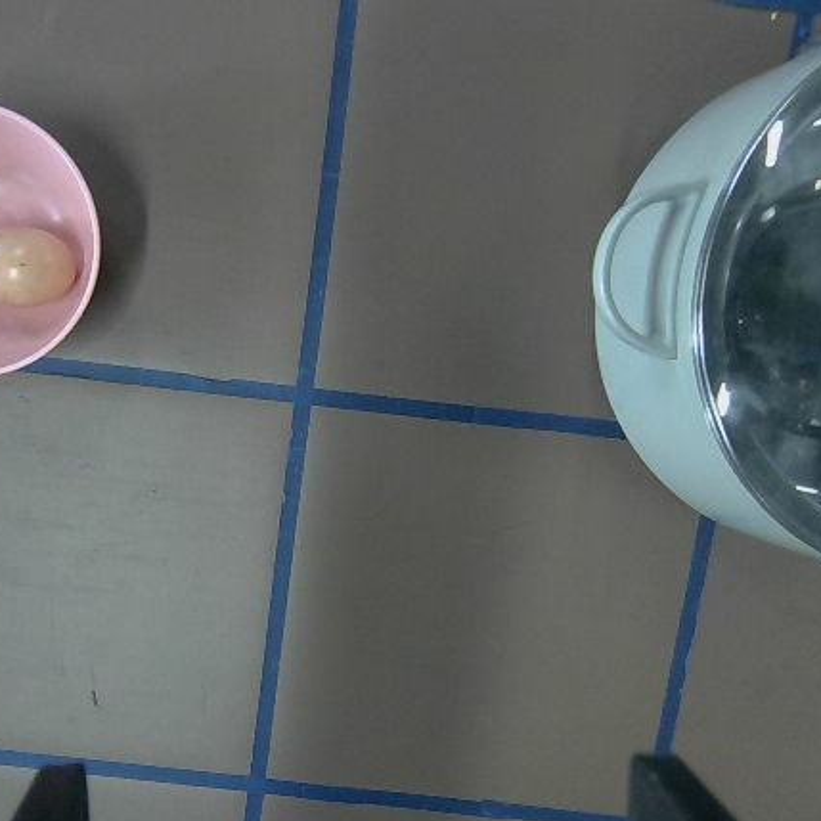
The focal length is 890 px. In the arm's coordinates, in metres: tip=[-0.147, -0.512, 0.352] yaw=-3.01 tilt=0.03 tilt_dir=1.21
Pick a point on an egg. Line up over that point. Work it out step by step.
Egg: at (16, 266)
Where the gripper would land: (314, 478)
Offset right in the picture ≈ -0.155 m
Offset up in the picture ≈ 0.117 m
Picture right, in the arm's axes = (cos(yaw), sin(yaw)) = (cos(-3.01), sin(-3.01)) = (-0.991, -0.131)
Picture up, in the arm's axes = (-sin(yaw), cos(yaw)) = (0.131, -0.991)
Move = offset right × picture right + offset up × picture up = -0.155 × (-0.991, -0.131) + 0.117 × (0.131, -0.991) = (0.169, -0.096) m
Target = tip + move = (-0.147, -0.512) + (0.169, -0.096) = (0.022, -0.608) m
Distance to move = √(0.169² + (-0.096)²) = 0.194 m
Lined up already (within 0.02 m)? 0.194 ≥ 0.02, so no
